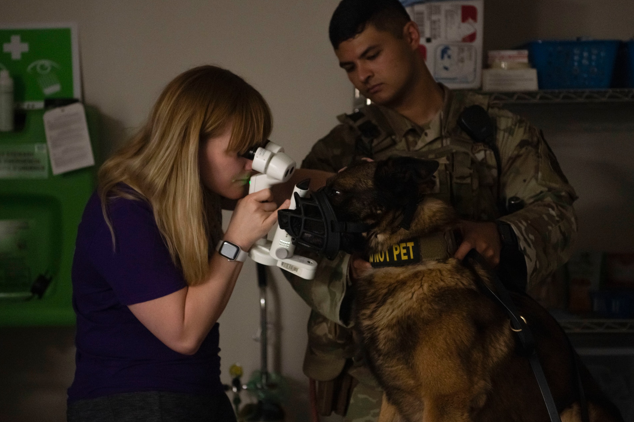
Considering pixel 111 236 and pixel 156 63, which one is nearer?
pixel 111 236

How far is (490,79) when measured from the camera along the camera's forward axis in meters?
2.12

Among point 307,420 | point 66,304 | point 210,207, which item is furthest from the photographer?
point 307,420

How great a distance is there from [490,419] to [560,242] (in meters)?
0.56

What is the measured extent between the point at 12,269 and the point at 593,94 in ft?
7.68

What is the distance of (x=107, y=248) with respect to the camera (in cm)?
109

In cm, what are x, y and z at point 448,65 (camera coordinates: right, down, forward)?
(49, -54, 208)

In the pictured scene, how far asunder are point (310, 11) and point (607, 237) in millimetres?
1665

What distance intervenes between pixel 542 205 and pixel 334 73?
3.91 ft

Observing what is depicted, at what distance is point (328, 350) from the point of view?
1643 millimetres

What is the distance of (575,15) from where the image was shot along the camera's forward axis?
2457mm

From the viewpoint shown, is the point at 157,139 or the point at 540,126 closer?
the point at 157,139

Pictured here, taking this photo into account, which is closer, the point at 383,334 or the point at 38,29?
the point at 383,334

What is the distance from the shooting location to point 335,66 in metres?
2.41

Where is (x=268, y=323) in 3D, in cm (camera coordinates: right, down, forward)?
(-22, 50, 248)

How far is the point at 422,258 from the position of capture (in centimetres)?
129

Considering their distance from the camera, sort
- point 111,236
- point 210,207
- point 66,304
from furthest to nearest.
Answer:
point 66,304, point 210,207, point 111,236

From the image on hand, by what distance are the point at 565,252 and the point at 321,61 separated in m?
1.32

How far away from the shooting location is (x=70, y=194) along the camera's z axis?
2.20 meters

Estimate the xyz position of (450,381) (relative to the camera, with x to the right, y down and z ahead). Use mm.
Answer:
(274, 350, 1146)

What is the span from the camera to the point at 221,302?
1155 mm

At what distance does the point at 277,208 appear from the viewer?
1.25 meters

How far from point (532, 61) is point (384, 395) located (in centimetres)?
150
